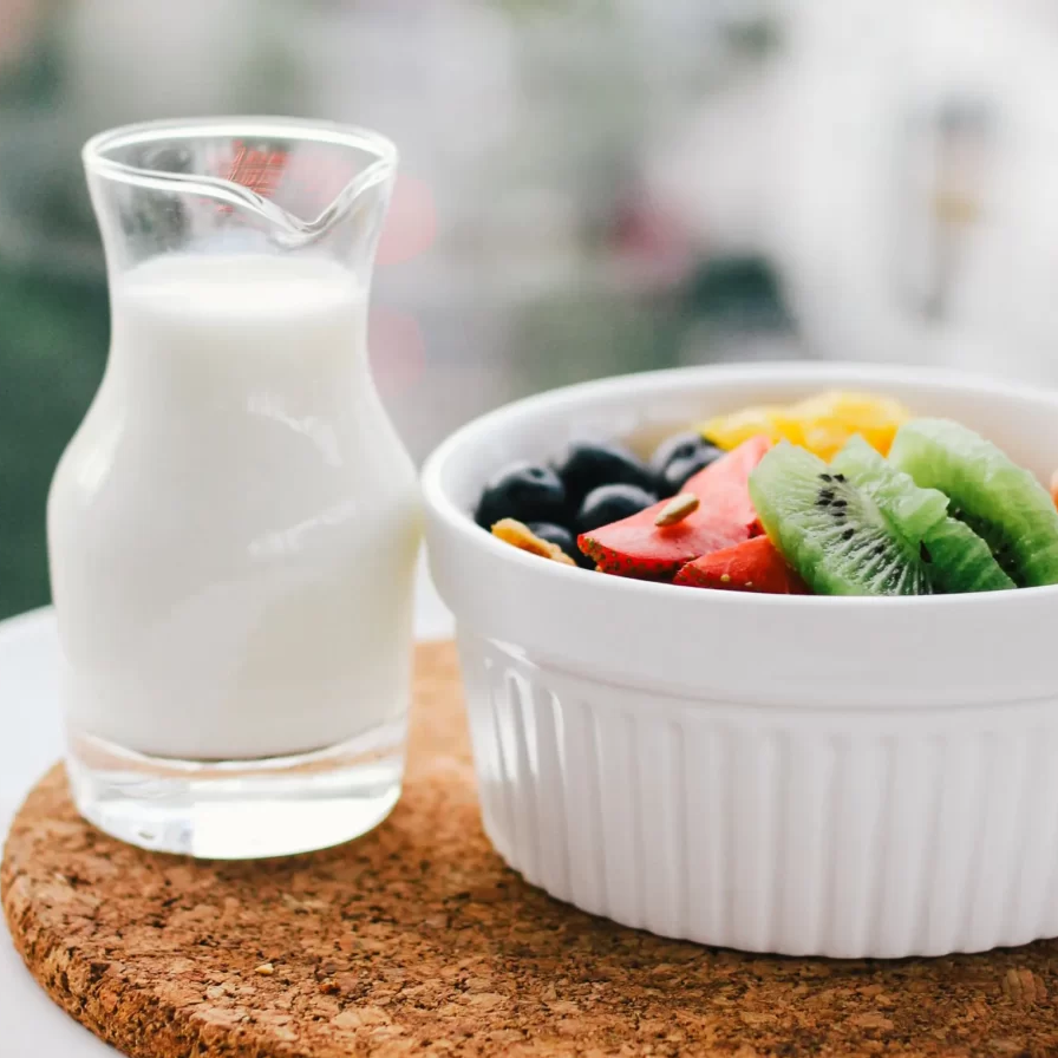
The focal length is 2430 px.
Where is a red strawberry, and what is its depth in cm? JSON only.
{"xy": [692, 530], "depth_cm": 37.6}
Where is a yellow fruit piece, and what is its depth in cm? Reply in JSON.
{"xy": [812, 422], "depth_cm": 42.6}
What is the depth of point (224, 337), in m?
0.382
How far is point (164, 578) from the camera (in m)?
0.385
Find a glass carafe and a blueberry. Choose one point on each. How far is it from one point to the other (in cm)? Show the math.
Glass carafe: pixel (237, 497), depth ~ 38.5 cm
Blueberry: pixel (599, 469), depth ~ 41.4 cm
Offset across the image ~ 5.7 cm
Depth offset = 41.4 - 38.5 = 2.9 cm
Straight-line distance = sqrt(offset across the image**2 + depth offset**2) = sqrt(5.7**2 + 2.9**2) = 6.4 cm
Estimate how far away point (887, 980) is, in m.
0.364
